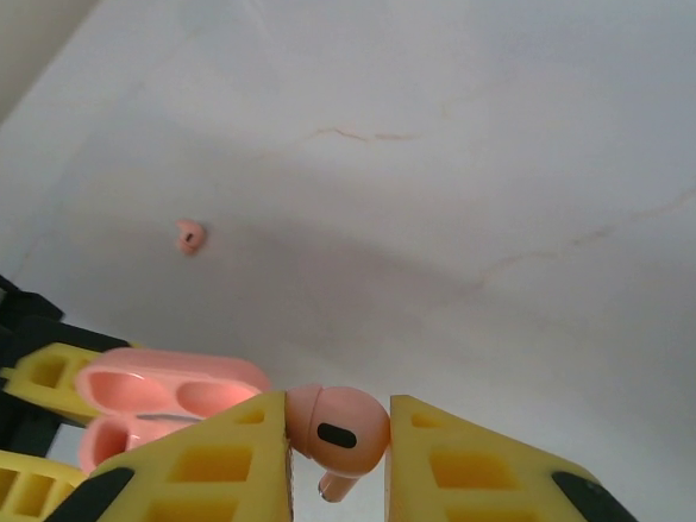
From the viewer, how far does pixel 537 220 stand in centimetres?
24.6

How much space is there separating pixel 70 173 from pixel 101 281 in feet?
0.458

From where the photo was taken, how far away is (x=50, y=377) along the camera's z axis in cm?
15.3

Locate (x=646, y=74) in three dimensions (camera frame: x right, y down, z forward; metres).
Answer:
(0.163, -0.102, 0.256)

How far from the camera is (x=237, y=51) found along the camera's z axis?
39.8cm

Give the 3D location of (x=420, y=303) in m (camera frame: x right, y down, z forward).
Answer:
(0.038, 0.023, 0.251)

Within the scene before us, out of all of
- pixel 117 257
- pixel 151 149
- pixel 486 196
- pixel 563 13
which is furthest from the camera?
pixel 151 149

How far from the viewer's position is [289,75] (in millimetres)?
361

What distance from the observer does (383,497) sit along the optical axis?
0.722ft

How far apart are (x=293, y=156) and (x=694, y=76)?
23.5 cm

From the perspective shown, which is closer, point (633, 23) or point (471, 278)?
point (471, 278)

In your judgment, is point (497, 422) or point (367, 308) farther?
point (367, 308)

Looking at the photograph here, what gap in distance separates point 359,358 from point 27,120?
1.552ft

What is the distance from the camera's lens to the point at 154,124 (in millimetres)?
401

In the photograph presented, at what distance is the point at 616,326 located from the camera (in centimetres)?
21.4

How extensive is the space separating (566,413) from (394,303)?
0.096m

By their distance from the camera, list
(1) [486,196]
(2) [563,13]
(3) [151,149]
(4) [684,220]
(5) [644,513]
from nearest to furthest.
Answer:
(5) [644,513] → (4) [684,220] → (1) [486,196] → (2) [563,13] → (3) [151,149]

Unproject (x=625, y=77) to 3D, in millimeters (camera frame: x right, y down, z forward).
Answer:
(154, -102, 259)

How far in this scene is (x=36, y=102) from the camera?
49.7 centimetres

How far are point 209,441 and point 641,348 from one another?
0.202 m

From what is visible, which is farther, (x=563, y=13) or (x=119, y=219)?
(x=119, y=219)

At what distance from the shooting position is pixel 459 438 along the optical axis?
0.243ft

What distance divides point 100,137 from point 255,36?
0.172 metres
